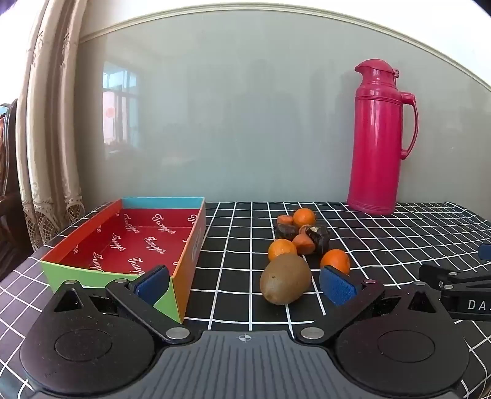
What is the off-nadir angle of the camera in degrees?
73°.

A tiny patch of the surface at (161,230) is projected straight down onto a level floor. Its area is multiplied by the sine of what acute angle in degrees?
86°.

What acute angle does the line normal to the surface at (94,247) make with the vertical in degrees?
87°.

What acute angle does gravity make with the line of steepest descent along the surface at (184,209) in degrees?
4°.

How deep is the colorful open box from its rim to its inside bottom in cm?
5.7 cm.

